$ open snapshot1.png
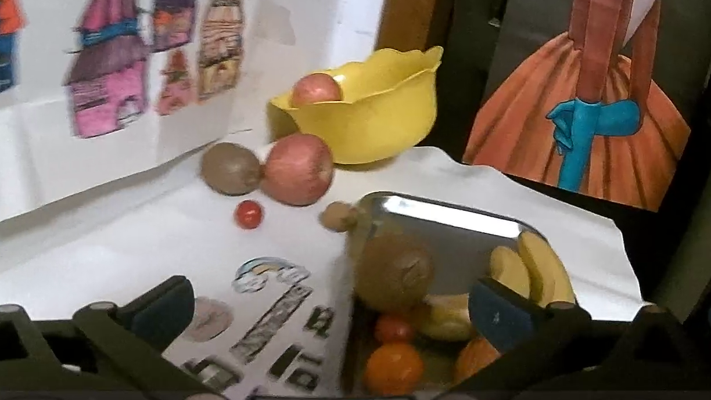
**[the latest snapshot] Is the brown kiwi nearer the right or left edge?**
left

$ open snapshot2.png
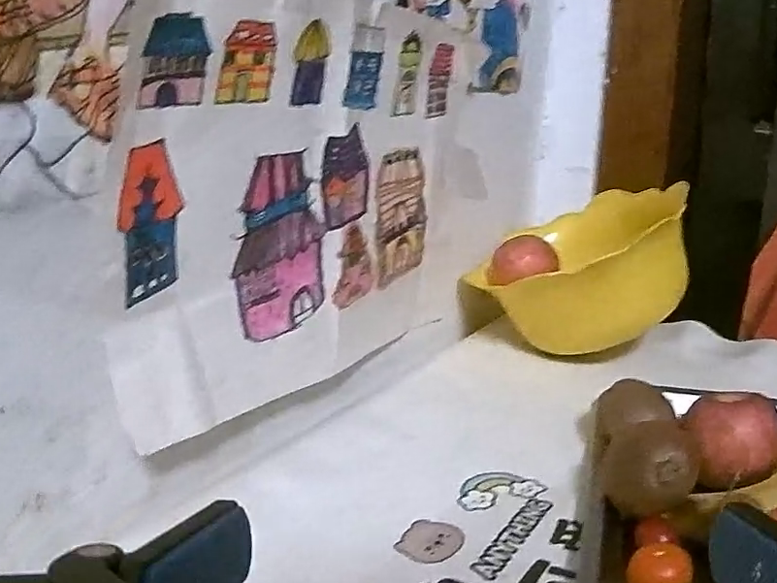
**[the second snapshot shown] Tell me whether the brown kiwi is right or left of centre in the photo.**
right

